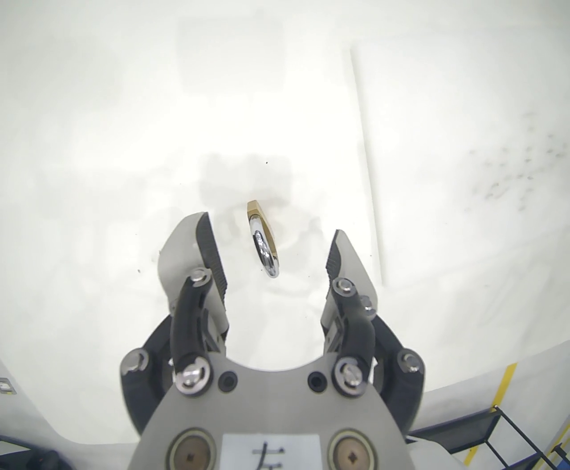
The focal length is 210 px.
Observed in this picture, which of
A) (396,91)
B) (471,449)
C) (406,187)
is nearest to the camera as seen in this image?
(396,91)

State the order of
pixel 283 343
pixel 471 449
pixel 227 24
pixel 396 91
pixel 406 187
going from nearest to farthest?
1. pixel 227 24
2. pixel 396 91
3. pixel 406 187
4. pixel 283 343
5. pixel 471 449

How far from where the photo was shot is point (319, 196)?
0.170 meters

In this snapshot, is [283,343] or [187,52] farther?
[283,343]

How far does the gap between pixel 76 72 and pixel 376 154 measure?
8.49 inches

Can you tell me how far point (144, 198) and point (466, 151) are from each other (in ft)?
0.847

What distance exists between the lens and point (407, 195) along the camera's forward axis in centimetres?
17.5

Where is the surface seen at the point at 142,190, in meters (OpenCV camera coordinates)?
(-0.100, -0.033, 0.155)

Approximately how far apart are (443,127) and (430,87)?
0.032 meters

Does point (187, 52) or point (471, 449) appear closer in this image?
point (187, 52)

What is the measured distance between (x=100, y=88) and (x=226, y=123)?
8.5 centimetres

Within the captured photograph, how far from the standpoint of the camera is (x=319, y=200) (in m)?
0.171

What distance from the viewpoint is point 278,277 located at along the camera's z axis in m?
0.190

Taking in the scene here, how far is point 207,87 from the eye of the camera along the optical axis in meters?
0.138

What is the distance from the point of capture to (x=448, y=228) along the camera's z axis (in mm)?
188

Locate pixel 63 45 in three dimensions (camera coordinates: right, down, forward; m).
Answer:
(-0.139, -0.123, 0.119)

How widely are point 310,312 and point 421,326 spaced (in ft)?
0.430

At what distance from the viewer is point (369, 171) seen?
16.6 cm

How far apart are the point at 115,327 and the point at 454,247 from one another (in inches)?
12.91

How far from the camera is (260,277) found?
18.9 cm

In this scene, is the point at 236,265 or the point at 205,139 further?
the point at 236,265

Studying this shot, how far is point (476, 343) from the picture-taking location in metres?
0.253

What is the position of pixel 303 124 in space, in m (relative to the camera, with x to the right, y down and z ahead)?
(0.019, -0.079, 0.151)
